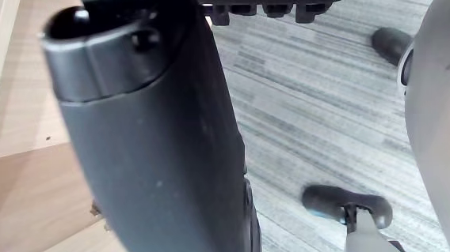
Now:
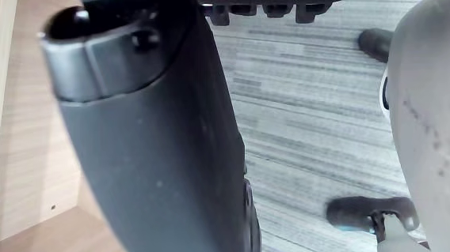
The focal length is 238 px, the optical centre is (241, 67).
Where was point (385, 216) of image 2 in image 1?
[358, 210]
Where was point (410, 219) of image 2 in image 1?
[382, 218]
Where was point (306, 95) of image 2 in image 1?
[307, 82]
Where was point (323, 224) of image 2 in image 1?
[297, 205]
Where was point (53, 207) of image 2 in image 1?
[48, 138]
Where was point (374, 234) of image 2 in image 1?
[344, 224]
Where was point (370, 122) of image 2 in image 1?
[364, 119]
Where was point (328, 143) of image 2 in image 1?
[318, 131]
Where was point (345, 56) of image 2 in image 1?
[355, 50]
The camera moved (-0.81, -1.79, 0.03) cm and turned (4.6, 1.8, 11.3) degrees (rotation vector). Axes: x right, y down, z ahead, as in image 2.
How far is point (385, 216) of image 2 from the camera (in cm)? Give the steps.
In image 1: (358, 210)
Lens distortion: small
Corrected for the turn = (358, 210) rotated by (-4.6, -1.8, -11.3) degrees = (383, 208)
Disparity in y = 208 - 216 = -8 px, too small to triangulate
Depth by eye ≈ 50.1 cm
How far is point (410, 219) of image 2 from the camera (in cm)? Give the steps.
In image 1: (382, 218)
Lens distortion: small
Corrected for the turn = (382, 218) rotated by (-4.6, -1.8, -11.3) degrees = (408, 211)
Disparity in y = 211 - 219 = -8 px, too small to triangulate
Depth by eye ≈ 48.1 cm
